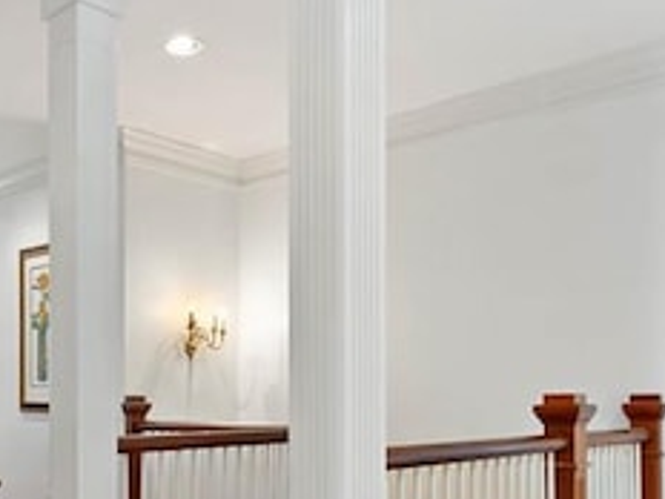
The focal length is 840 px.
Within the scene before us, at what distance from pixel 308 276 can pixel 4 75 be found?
8.56 feet

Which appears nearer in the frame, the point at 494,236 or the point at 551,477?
the point at 551,477

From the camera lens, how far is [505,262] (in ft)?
14.6

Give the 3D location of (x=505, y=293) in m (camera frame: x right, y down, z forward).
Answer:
(0.83, 0.25, 4.44)

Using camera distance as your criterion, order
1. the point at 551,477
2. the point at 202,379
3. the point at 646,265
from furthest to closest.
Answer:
the point at 202,379, the point at 646,265, the point at 551,477

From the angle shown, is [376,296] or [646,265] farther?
[646,265]

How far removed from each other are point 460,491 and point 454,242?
2.05 meters

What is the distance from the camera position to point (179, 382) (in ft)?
16.5

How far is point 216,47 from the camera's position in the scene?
12.5 ft

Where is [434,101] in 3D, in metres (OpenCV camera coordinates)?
(0.48, -0.73, 4.69)

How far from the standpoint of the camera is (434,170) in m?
4.76

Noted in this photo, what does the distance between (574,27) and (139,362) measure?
277 cm

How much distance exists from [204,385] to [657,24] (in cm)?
300

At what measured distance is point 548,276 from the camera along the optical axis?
4.33m

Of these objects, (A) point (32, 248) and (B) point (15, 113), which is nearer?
(B) point (15, 113)

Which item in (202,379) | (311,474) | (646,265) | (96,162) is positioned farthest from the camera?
(202,379)

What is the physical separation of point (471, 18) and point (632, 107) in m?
0.96

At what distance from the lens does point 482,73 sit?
4.35 metres

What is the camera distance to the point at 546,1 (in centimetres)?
363

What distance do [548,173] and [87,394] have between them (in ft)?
8.75

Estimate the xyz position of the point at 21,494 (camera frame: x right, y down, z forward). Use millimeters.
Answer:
(-2097, 1649, 5259)

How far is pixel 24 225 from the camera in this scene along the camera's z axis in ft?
18.2

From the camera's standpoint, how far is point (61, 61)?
2739 mm
